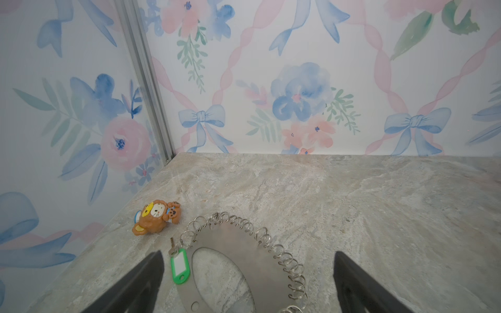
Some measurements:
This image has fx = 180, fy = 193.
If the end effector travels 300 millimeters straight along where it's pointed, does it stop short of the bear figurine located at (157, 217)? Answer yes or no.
no
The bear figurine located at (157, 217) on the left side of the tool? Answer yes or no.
yes
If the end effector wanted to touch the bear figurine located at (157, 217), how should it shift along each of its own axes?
141 millimeters left / 112 millimeters down / 145 millimeters forward
